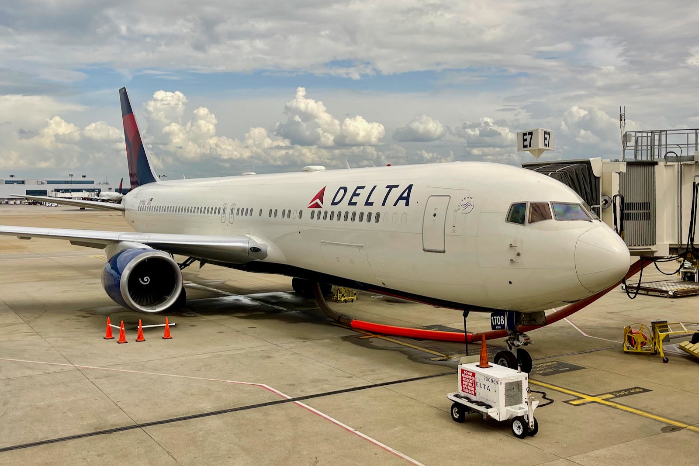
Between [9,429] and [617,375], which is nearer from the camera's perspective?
[9,429]

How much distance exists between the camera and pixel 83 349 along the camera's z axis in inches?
527

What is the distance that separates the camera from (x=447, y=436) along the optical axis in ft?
27.2

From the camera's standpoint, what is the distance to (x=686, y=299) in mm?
19812

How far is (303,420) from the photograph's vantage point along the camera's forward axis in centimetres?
890

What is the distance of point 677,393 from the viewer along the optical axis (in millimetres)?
10242

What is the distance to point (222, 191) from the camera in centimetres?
2025

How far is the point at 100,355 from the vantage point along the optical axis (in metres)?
12.8

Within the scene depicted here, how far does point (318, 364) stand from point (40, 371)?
525cm

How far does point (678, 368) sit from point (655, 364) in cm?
44

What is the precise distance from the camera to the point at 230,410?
30.6ft

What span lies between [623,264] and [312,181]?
8.73 m

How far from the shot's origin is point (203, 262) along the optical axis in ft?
66.2

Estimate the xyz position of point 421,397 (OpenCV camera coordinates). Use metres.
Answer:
(1.17, 2.68, 9.95)

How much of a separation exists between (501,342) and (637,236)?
3768 mm

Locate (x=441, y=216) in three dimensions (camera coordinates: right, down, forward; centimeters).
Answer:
(169, -31, 1130)

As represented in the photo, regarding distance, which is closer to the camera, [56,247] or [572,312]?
[572,312]

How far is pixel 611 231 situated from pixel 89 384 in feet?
30.6

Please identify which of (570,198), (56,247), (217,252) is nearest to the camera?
(570,198)

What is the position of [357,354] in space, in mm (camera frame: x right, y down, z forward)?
(171, 2564, 12906)

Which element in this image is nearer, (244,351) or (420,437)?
(420,437)

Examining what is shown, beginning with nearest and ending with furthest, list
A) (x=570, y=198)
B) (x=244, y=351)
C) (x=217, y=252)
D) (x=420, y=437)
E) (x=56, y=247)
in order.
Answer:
(x=420, y=437) → (x=570, y=198) → (x=244, y=351) → (x=217, y=252) → (x=56, y=247)

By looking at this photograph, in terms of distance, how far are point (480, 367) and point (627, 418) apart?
2.24 meters
